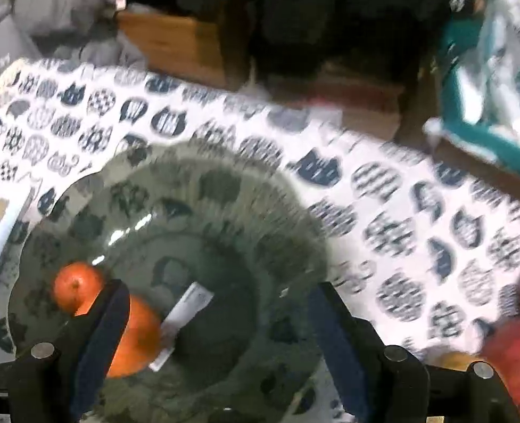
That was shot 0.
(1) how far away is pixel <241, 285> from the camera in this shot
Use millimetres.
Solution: From where the picture was taken, pixel <241, 285> is about 249 millimetres away.
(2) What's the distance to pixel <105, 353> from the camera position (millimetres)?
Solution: Looking through the camera, pixel <105, 353> is about 83 millimetres away.
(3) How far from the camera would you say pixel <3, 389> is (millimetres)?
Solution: Measured from the camera, pixel <3, 389> is 55 millimetres away.
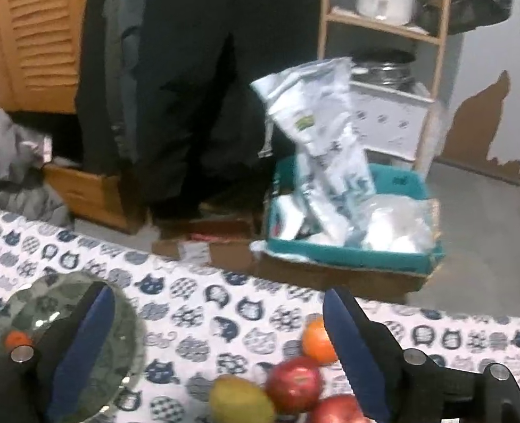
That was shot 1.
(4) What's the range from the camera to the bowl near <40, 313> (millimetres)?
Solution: The bowl near <40, 313> appears at a camera distance of 403 millimetres.
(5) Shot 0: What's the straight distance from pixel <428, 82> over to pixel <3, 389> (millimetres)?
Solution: Straight-line distance, pixel <428, 82> to pixel <3, 389>: 604 millimetres.
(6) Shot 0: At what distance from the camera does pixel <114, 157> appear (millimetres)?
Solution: Along the camera's viewing axis, pixel <114, 157> is 283 millimetres out.
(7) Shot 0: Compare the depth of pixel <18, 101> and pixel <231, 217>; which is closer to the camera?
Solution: Between pixel <18, 101> and pixel <231, 217>, the one closer to the camera is pixel <231, 217>.
